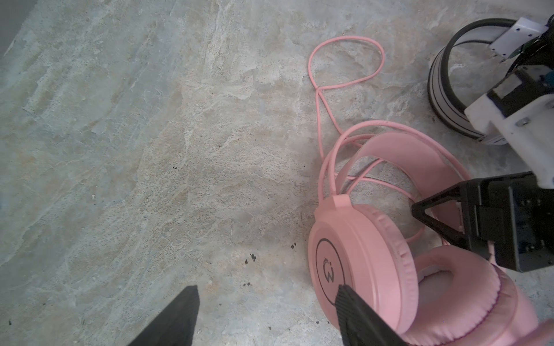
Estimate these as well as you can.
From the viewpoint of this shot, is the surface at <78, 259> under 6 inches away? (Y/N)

N

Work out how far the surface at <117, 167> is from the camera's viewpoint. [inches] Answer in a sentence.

The distance from the camera to the surface at <117, 167> comes out to 8.9 inches.

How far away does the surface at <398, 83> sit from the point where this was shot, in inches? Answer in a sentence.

Along the camera's viewing axis, the surface at <398, 83> is 11.9 inches out.

